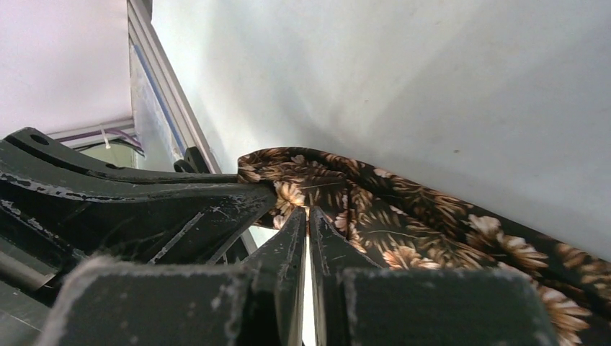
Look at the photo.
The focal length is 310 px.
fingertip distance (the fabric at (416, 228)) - 5.2 cm
